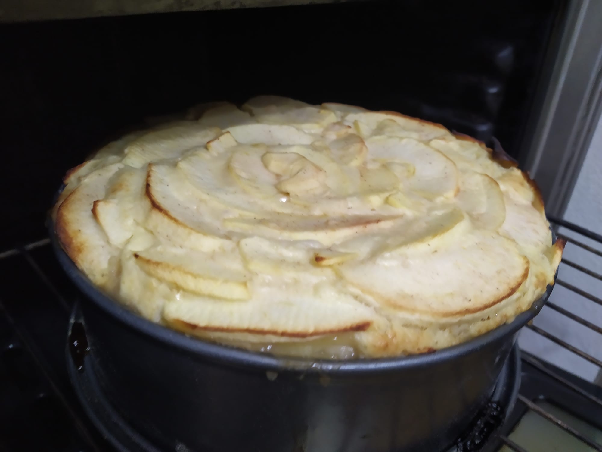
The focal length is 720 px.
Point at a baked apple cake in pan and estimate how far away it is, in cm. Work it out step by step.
Location: (310, 229)
Edge pixels: (54, 211), (560, 247)
Span in pixels = √((560 - 54)² + (247 - 211)²) = 507 px
Actual span ≈ 23.5 cm
Depth = focal length × actual span / span in pixels = 720 × 23.5 / 507 = 33.4 cm
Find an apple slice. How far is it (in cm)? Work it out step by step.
Location: (271, 315)
Edge pixels: (165, 317), (376, 315)
Span in pixels = √((376 - 165)² + (317 - 315)²) = 211 px
Actual span ≈ 8.6 cm
Depth = focal length × actual span / span in pixels = 720 × 8.6 / 211 = 29.3 cm
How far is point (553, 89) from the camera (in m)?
0.45
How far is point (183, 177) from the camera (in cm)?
35.2
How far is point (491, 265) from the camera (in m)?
0.33
